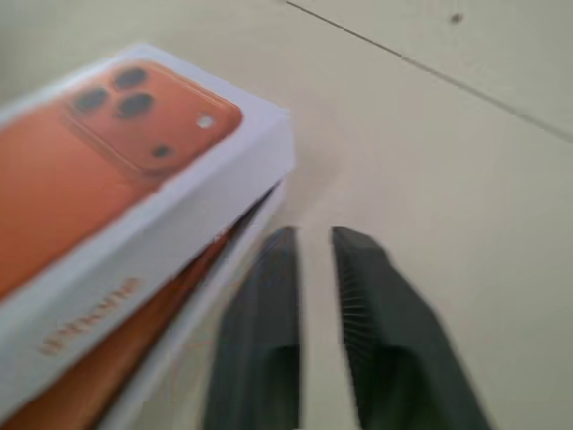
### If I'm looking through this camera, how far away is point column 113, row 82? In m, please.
0.148 metres

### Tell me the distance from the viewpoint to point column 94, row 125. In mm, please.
134 millimetres

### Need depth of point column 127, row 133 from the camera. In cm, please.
13.1 centimetres

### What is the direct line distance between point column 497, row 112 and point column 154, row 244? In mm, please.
195 millimetres

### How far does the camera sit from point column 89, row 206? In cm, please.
11.0 centimetres

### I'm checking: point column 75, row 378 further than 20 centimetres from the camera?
Nope

